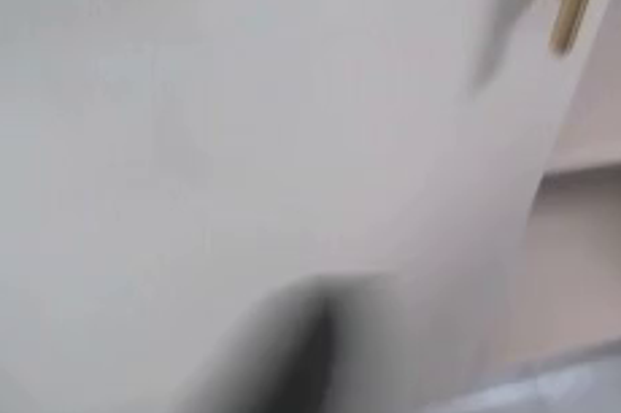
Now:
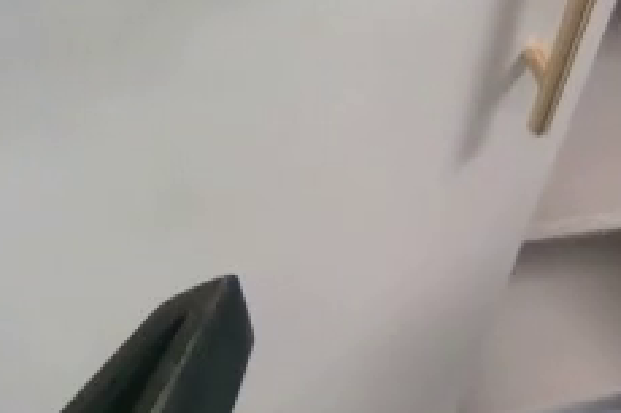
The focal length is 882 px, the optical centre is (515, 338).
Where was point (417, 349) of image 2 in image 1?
[433, 289]
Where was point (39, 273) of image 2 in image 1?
[32, 214]
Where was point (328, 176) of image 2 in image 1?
[334, 105]
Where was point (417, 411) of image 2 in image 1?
[434, 353]
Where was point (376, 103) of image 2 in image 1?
[384, 23]
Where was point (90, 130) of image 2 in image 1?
[75, 56]
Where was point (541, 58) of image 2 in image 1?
out of view
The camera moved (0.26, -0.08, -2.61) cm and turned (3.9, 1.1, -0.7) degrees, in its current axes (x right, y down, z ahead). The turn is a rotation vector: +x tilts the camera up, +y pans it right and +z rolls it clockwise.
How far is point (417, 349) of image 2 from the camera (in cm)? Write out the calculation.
Match in image 1: (433, 289)
Lens distortion: small
With the camera's turn undone = (433, 289) rotated by (-3.9, -1.1, 0.7) degrees = (416, 348)
Disparity in x = 416 - 417 = -1 px, too small to triangulate
Depth by eye ≈ 65.1 cm
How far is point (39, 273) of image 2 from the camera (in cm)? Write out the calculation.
Match in image 1: (32, 214)
Lens distortion: small
With the camera's turn undone = (32, 214) rotated by (-3.9, -1.1, 0.7) degrees = (15, 268)
Disparity in x = 15 - 39 = -24 px
Pixels from centre = 15 - 515 = -500 px
Depth = (focal length * move right - pixels from centre * move ahead) / disparity = (882 * 0.26 - (-500) * (-2.61)) / (-24) = (229.32 - 1305) / (-24) = -1075.68 / (-24) = 44.8 cm
